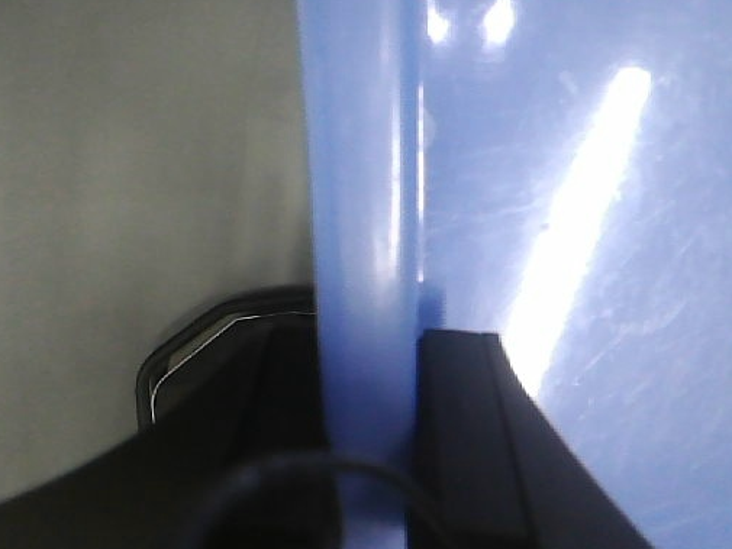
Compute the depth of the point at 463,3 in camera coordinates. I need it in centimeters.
Relative to the camera, the point at 463,3 sits at a depth of 13.7cm.
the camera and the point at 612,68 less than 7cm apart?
No
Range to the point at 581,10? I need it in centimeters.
In camera coordinates, the point at 581,10 has a depth of 13.8cm.
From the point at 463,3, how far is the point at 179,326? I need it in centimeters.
The estimated distance from the point at 179,326 to the point at 463,3 is 95.6cm.
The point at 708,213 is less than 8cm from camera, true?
No
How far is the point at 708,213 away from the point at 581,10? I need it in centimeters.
The estimated distance from the point at 581,10 to the point at 708,213 is 5.6cm.
